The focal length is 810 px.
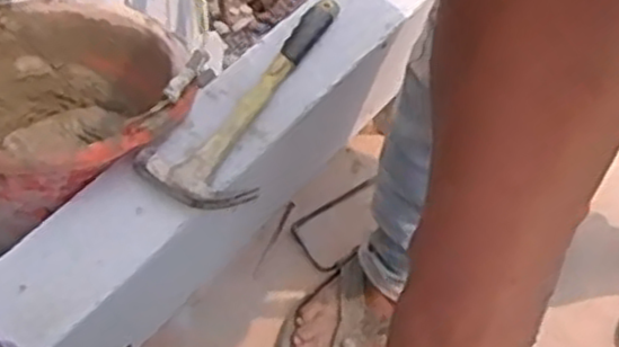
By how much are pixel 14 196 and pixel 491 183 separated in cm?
56.3

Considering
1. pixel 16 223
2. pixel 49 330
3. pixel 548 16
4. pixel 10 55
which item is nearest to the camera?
pixel 548 16

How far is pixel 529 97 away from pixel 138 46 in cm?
66.0

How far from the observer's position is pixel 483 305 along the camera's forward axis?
330mm

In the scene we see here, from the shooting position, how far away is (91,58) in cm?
93.1

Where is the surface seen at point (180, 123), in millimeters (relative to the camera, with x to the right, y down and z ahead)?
(-126, -49, 793)

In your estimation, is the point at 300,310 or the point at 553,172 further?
the point at 300,310

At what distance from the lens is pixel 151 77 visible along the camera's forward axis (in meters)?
0.935

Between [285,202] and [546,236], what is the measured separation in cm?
66.1

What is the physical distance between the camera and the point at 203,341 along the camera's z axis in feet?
2.989

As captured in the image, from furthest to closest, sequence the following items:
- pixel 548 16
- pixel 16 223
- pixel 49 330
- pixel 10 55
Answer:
1. pixel 10 55
2. pixel 16 223
3. pixel 49 330
4. pixel 548 16

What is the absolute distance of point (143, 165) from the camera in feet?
2.489

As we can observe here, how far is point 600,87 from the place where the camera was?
32.9 cm

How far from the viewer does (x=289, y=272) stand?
37.68 inches

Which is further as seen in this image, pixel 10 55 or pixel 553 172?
pixel 10 55

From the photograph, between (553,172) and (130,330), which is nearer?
(553,172)

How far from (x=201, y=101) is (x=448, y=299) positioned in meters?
0.521

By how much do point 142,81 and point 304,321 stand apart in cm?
33.2

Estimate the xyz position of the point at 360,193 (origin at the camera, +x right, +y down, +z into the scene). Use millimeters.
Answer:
(61, 24, 998)

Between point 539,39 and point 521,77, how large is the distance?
16mm

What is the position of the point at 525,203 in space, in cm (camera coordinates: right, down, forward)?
(8.6, 1.2, 32.9)

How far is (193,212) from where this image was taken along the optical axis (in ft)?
2.475

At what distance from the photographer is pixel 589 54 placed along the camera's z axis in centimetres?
32.9
